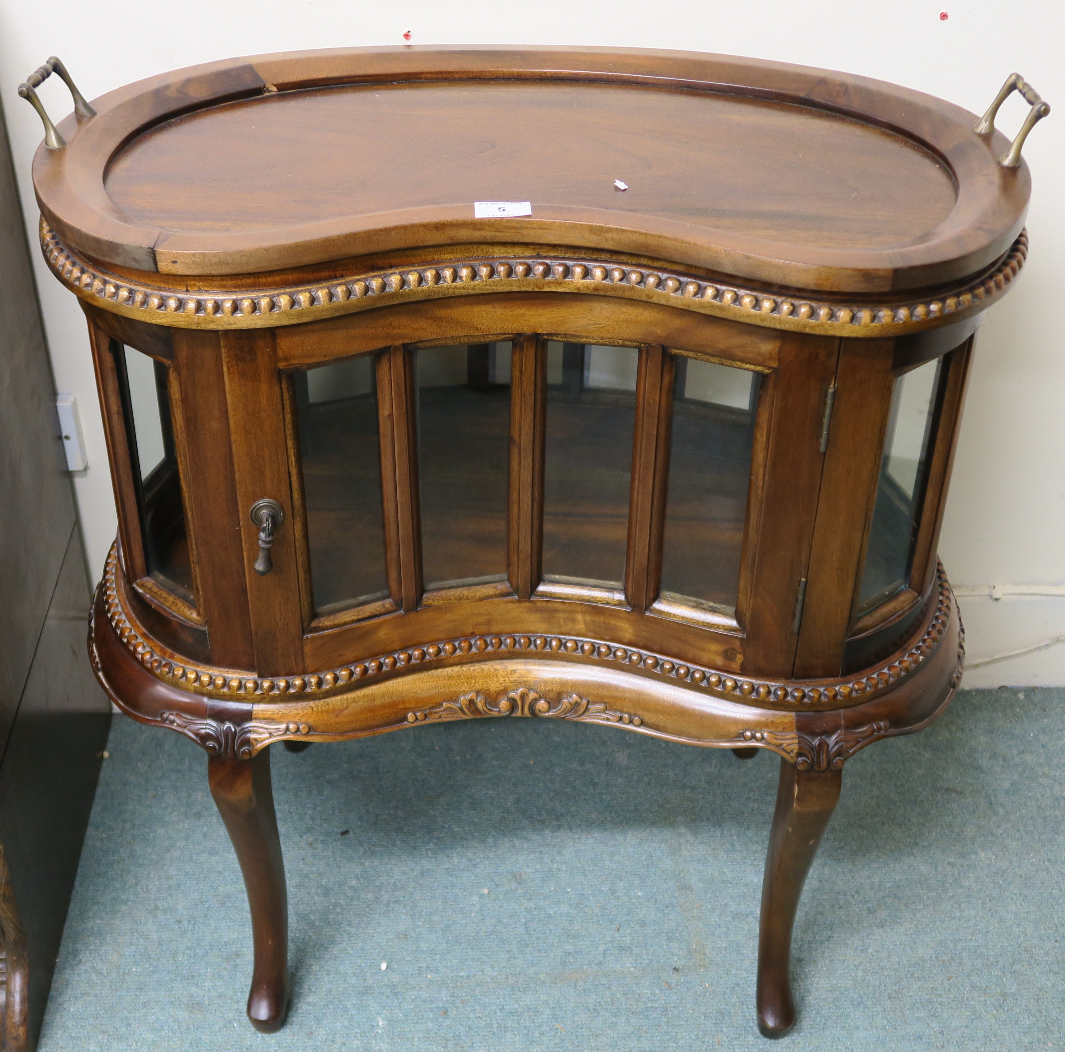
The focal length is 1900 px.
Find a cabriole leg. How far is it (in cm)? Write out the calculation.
Position in the image: (788, 883)
Endpoints: (765, 1034), (807, 772)
Size in the image = sqrt((807 - 765)^2 + (1034 - 772)^2) = 265 px
True size ≈ 23.2 cm
Distance from the camera = focal length * true size / size in the image = 1900 * 23.2 / 265 = 166.3 cm
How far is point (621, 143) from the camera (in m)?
1.53
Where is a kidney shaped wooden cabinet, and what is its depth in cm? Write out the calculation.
Position in the image: (530, 405)
Endpoints: (105, 397), (955, 412)
Size in the image = sqrt((955 - 105)^2 + (412 - 397)^2) = 850 px
True size ≈ 66.0 cm
Distance from the camera = focal length * true size / size in the image = 1900 * 66.0 / 850 = 147.5 cm
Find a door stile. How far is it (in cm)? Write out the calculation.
Position in the image: (788, 503)
Endpoints: (766, 675), (807, 336)
Size in the image = sqrt((807 - 766)^2 + (675 - 336)^2) = 341 px
True size ≈ 25.7 cm
Distance from the camera = focal length * true size / size in the image = 1900 * 25.7 / 341 = 143.2 cm
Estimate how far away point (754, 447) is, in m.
1.42
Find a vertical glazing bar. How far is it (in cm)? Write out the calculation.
Position in the image: (649, 477)
Endpoints: (640, 609), (657, 345)
Size in the image = sqrt((657 - 640)^2 + (609 - 345)^2) = 265 px
True size ≈ 20.4 cm
Distance from the camera = focal length * true size / size in the image = 1900 * 20.4 / 265 = 146.3 cm
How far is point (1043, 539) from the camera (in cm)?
211.3
